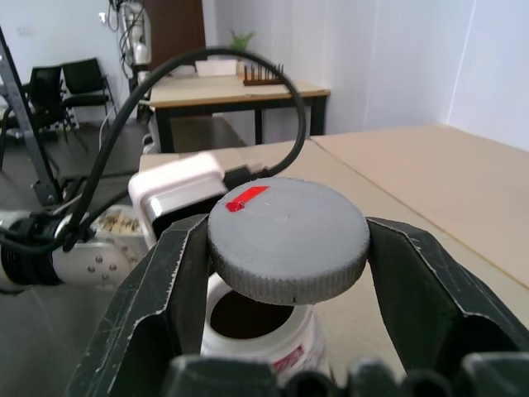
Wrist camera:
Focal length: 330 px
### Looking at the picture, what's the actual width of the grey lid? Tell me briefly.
Around 4.4cm across.

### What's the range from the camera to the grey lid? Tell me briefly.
Close to 8.9cm.

